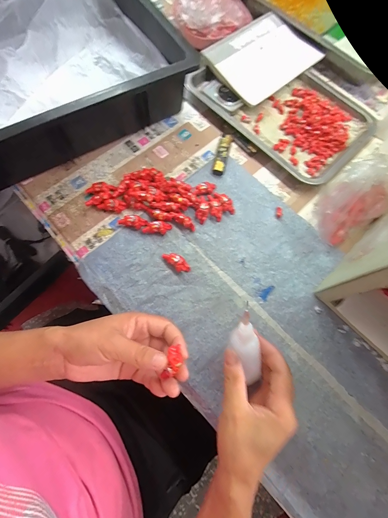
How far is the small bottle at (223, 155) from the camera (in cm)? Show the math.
Endpoints: (227, 134), (216, 175)
True size ≈ 7.0 cm
Size in the image = √((227 − 216)² + (175 − 134)²) = 42 px
Focal length ≈ 240 px
Depth = focal length × true size / size in the image = 240 × 7.0 / 42 = 40.0 cm
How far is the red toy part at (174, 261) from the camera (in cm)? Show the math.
Endpoints: (168, 253), (188, 272)
True size ≈ 3.8 cm
Size in the image = √((188 − 168)² + (272 − 253)²) = 28 px
Depth = focal length × true size / size in the image = 240 × 3.8 / 28 = 32.6 cm
